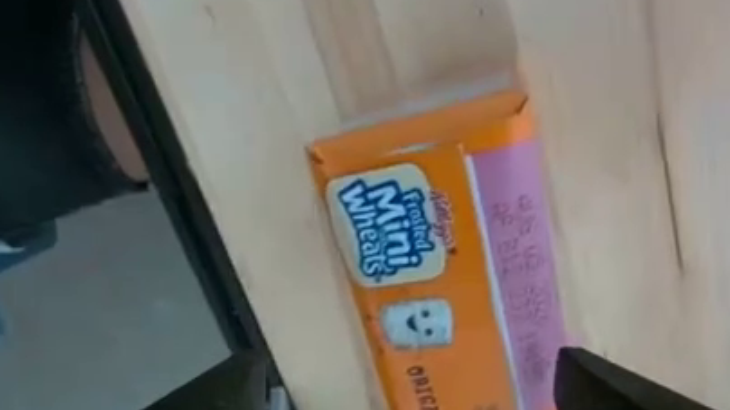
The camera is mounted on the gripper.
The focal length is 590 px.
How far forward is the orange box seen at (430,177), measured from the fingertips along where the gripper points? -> 1.2 cm
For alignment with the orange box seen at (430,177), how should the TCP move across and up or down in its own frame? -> right: 0.1 cm, then up: 3.5 cm
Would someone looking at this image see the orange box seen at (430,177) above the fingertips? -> yes
